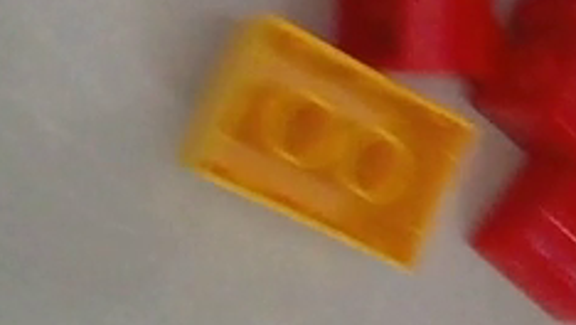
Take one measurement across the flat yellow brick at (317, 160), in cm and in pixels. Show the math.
Real size ≈ 3.0 cm
Edges: (290, 215), (364, 67)
Size in the image = √((364 − 290)² + (215 − 67)²) = 165 px
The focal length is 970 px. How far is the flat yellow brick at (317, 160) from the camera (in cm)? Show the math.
Distance = focal length × real size ÷ size in the image = 970 × 3.0 ÷ 165 = 17.6 cm
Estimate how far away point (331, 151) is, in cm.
18.1
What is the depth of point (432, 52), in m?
0.18
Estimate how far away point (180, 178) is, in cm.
19.1
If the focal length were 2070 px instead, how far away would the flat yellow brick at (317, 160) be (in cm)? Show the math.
Distance = focal length × real size ÷ size in the image = 2070 × 3.0 ÷ 165 = 37.6 cm
